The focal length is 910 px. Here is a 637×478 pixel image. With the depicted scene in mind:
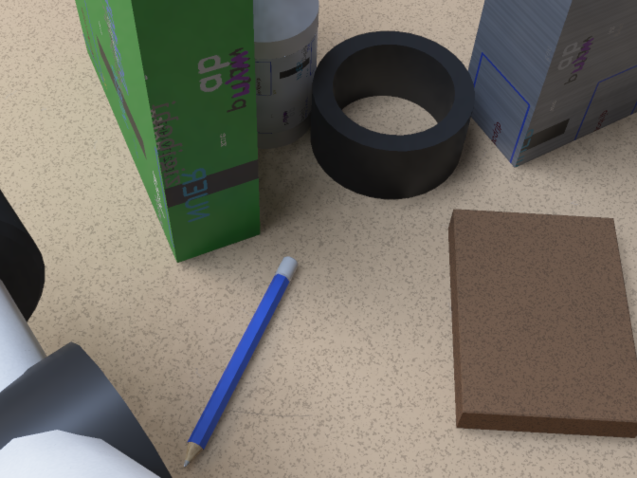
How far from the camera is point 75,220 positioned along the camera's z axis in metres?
0.558

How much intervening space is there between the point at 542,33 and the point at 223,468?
0.966 ft

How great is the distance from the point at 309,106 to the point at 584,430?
25.9cm

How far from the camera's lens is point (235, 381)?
19.45 inches

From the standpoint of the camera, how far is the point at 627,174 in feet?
1.945

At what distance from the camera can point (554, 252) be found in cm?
53.0

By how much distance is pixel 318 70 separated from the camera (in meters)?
0.569

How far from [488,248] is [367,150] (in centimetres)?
9.1

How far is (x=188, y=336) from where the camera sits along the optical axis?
20.32 inches

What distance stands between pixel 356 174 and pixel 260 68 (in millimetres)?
88

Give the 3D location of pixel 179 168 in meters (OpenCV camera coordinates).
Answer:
(-0.072, -0.037, 0.473)

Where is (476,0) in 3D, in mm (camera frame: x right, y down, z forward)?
(118, -179, 681)

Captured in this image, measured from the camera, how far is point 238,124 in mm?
465

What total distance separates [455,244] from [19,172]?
0.909ft

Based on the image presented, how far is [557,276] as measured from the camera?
1.708ft

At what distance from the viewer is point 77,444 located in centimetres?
21.0

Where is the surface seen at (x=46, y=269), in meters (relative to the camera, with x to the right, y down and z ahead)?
(-0.160, 0.018, 0.537)
